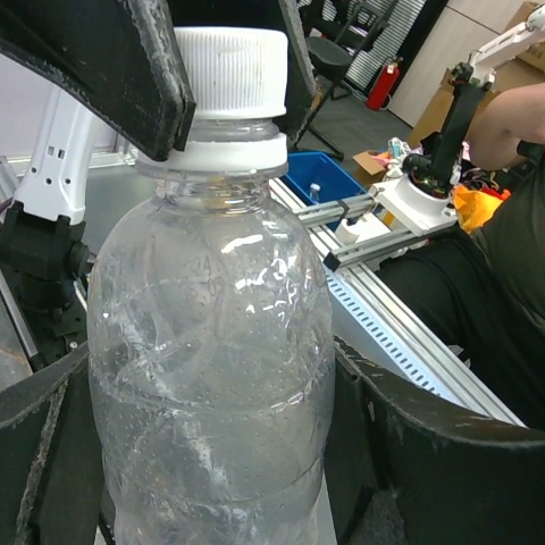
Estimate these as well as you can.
Query: whats the distance gripper tips -> the cap located at (x=235, y=67)
Answer in cm. Digits only.
Result: 9.2
Query: fingertips—the bottle located at (x=212, y=358) distance, in cm? Digits only.
Result: 6.5
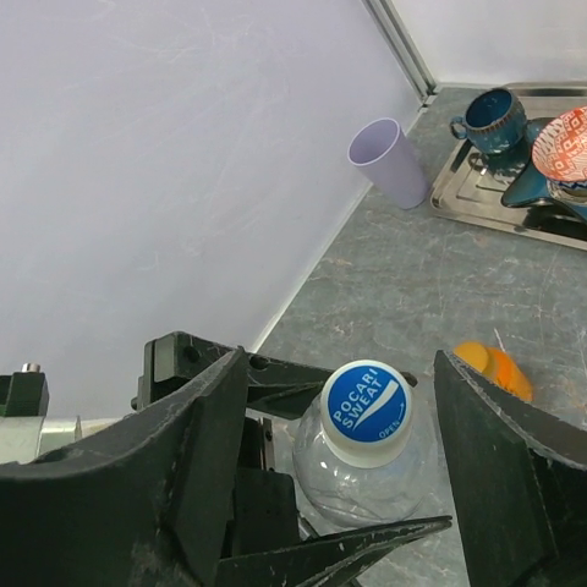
Query: whats the distance gripper tips -> the bottle cap located at (x=367, y=396)
Answer in cm. Digits only.
Result: 1.5
Query: fingertips—the blue-capped bottle located at (x=365, y=451) distance, in cm? Digits only.
Result: 3.1
